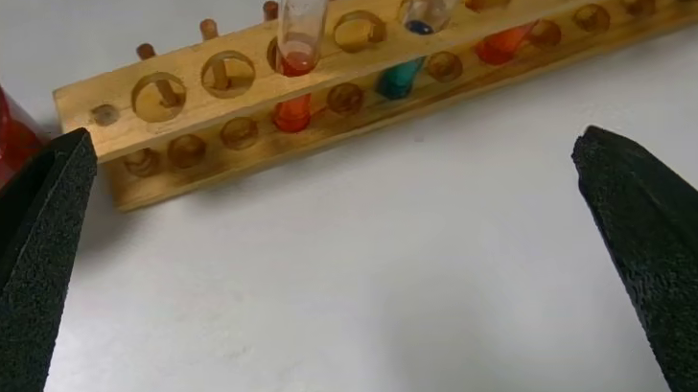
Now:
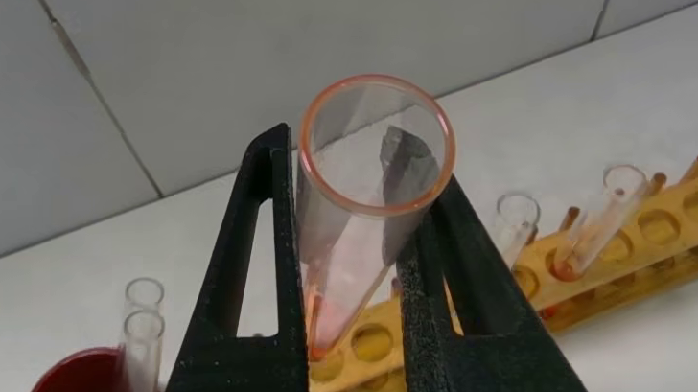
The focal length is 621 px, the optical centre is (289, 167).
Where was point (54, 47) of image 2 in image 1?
out of view
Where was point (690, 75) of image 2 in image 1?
out of view
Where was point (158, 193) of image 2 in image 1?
out of view
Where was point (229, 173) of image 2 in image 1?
out of view
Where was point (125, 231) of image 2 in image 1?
out of view
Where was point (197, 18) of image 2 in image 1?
out of view
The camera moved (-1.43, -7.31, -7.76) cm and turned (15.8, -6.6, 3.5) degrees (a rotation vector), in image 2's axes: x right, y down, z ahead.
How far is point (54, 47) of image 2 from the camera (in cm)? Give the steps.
Same point in image 1: out of view, so can't triangulate
Estimated depth ~ 37.0 cm
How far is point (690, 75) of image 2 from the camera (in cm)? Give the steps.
Same point in image 1: out of view, so can't triangulate
Estimated depth ~ 51.9 cm
